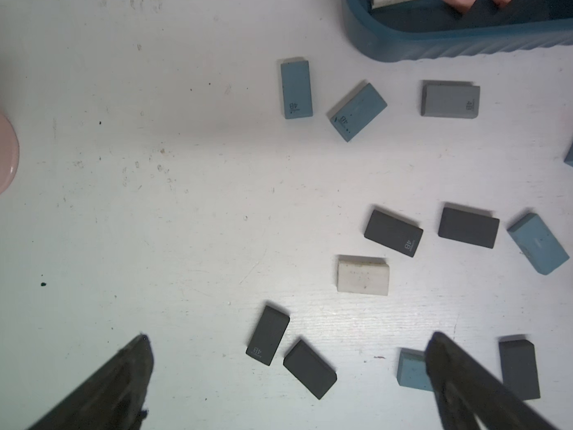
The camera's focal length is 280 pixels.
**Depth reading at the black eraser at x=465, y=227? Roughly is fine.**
It's about 0.24 meters away.

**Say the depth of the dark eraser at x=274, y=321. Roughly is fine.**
Roughly 0.25 meters from the viewpoint.

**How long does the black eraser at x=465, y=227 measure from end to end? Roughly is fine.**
Around 0.05 meters, longest side.

